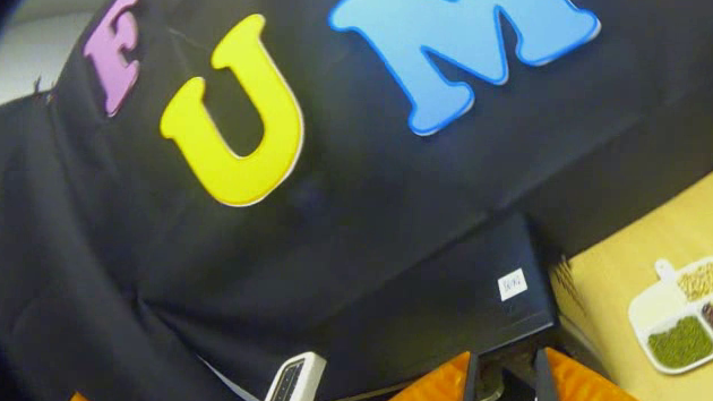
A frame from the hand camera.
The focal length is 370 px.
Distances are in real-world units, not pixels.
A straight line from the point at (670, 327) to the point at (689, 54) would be 491 millimeters long.
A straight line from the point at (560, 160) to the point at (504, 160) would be 92 millimeters long.
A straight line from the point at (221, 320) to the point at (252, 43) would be 673 millimeters long.
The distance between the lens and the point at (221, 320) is 811 millimeters.
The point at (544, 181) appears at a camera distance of 519 millimeters.
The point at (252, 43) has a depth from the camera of 579 millimeters.
